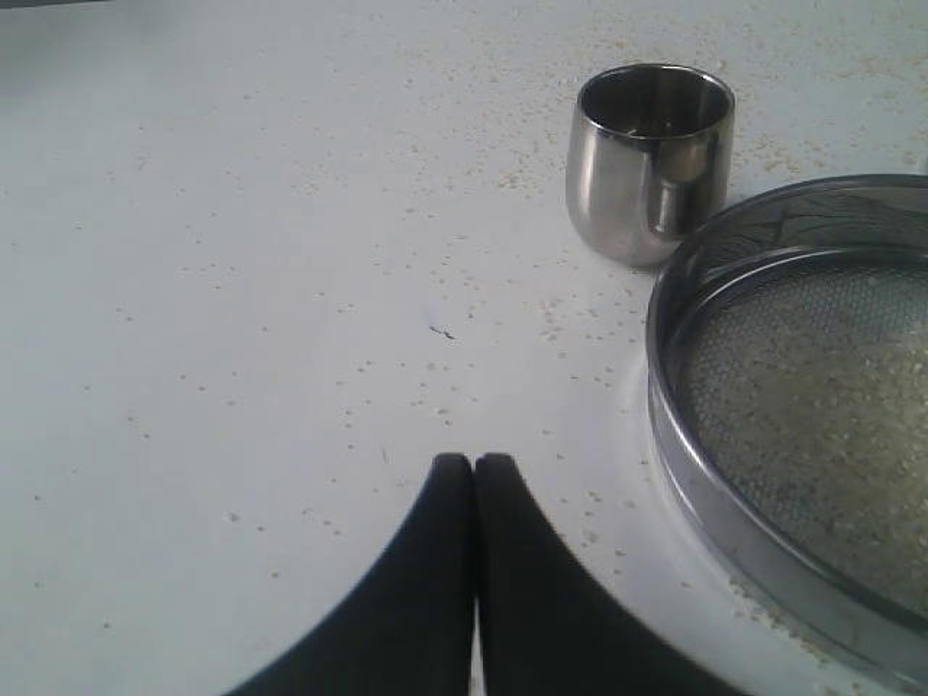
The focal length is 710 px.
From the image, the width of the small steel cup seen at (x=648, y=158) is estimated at 67mm.
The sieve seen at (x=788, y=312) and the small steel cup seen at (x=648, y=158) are 92mm apart.
